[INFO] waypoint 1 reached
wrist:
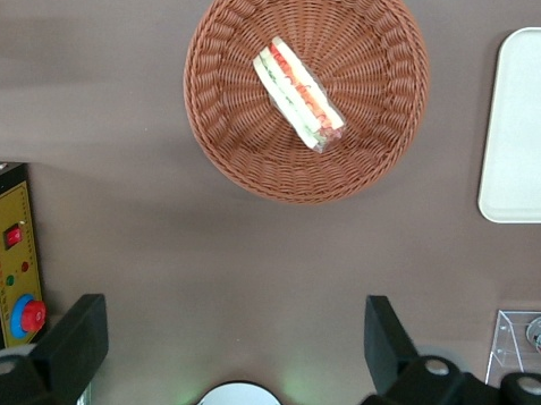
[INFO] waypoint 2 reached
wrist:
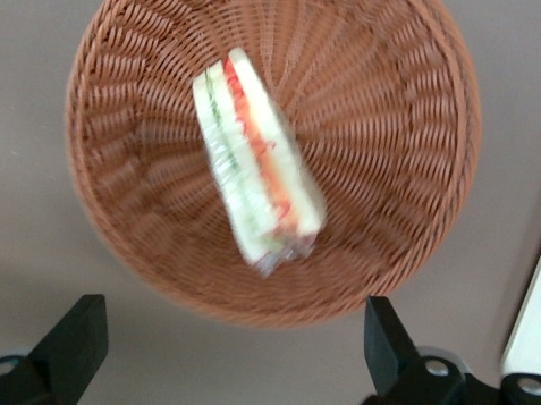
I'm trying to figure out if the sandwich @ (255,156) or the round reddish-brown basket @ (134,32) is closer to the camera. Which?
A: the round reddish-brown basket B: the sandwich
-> B
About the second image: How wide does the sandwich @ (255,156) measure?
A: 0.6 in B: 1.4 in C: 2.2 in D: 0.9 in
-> C
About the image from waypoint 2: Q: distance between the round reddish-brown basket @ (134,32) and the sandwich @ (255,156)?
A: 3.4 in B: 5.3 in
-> B
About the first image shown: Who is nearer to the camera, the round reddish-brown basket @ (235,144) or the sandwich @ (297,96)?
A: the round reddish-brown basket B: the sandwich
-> B
